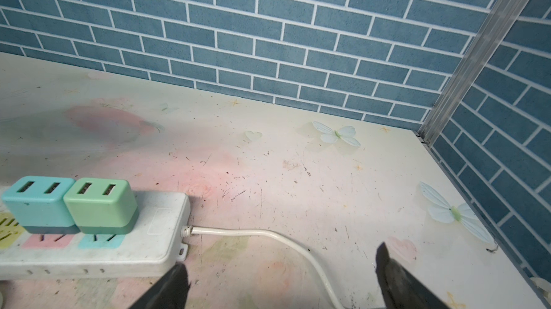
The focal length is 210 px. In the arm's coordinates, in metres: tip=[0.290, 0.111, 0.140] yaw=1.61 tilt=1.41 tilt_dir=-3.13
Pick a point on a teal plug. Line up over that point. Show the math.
Teal plug: at (52, 215)
Spot straight below the gripper: below the picture
Error right in the picture ≈ -0.183 m
Error up in the picture ≈ 0.067 m
Picture right, in the arm's axes = (cos(yaw), sin(yaw)) = (cos(1.61), sin(1.61)) = (-0.039, 0.999)
Picture up, in the arm's axes = (-sin(yaw), cos(yaw)) = (-0.999, -0.039)
Move = error right · picture right + error up · picture up = -0.183 · (-0.039, 0.999) + 0.067 · (-0.999, -0.039) = (-0.060, -0.185) m
New position = tip + move = (0.290, 0.111) + (-0.060, -0.185) = (0.230, -0.074) m
Distance to move = √((-0.060)² + (-0.185)²) = 0.194 m
Already lined up (within 0.02 m)? 0.194 ≥ 0.02, so no
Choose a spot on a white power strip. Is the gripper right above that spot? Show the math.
White power strip: at (142, 253)
Spot straight below the gripper: below the picture
Error right in the picture ≈ -0.113 m
Error up in the picture ≈ 0.056 m
Picture right, in the arm's axes = (cos(yaw), sin(yaw)) = (cos(1.61), sin(1.61)) = (-0.039, 0.999)
Picture up, in the arm's axes = (-sin(yaw), cos(yaw)) = (-0.999, -0.039)
Move = error right · picture right + error up · picture up = -0.113 · (-0.039, 0.999) + 0.056 · (-0.999, -0.039) = (-0.052, -0.115) m
New position = tip + move = (0.290, 0.111) + (-0.052, -0.115) = (0.238, -0.004) m
Distance to move = √((-0.052)² + (-0.115)²) = 0.126 m
Lined up (within 0.02 m)? 0.126 ≥ 0.02, so no
